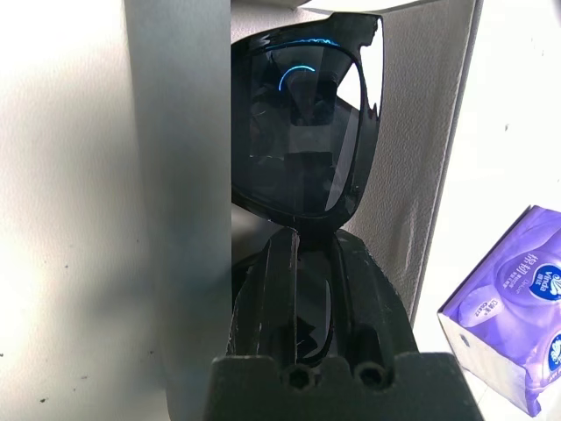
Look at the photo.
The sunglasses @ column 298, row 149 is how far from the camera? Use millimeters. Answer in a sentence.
Relative to the camera, the sunglasses @ column 298, row 149 sits at a depth of 112 millimeters.
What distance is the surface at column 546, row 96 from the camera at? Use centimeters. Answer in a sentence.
From the viewpoint of this photo, the surface at column 546, row 96 is 23.0 centimeters away.
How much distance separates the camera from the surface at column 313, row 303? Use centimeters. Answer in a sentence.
Along the camera's viewing axis, the surface at column 313, row 303 is 12.1 centimeters out.
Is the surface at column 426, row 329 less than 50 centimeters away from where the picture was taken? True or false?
true
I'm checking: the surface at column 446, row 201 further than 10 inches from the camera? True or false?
false
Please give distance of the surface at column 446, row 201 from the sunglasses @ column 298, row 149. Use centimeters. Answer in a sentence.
distance from the surface at column 446, row 201 to the sunglasses @ column 298, row 149 is roughly 13.9 centimeters
